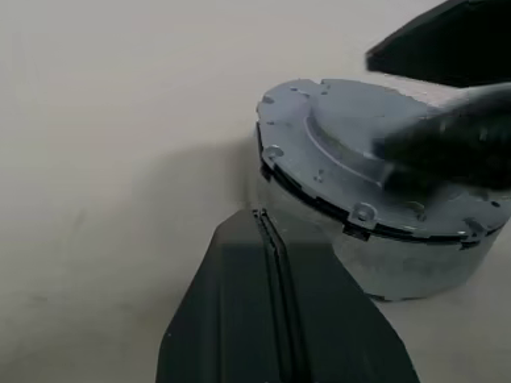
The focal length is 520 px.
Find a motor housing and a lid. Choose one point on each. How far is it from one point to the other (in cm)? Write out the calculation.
Motor housing: pixel (414, 258), depth ≈ 14.5 cm
Lid: pixel (348, 148), depth ≈ 15.6 cm
Difference across the image ≈ 3.6 cm
Depth difference = 15.6 − 14.5 = 1.1 cm
Distance = √(difference across the image² + depth difference²) = √(3.6² + 1.1²) = 3.8 cm
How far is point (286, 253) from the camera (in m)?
0.08
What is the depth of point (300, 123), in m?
0.17
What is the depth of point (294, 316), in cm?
6.6
